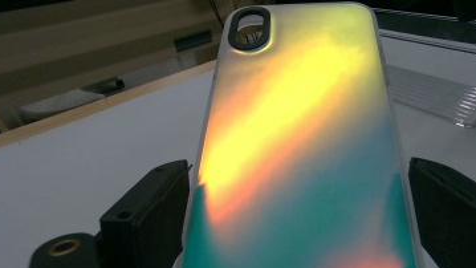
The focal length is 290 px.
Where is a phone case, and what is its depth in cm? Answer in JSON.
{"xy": [300, 250], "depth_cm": 7.8}
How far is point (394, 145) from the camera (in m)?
0.089
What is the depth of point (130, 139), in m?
0.315
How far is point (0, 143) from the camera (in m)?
0.372
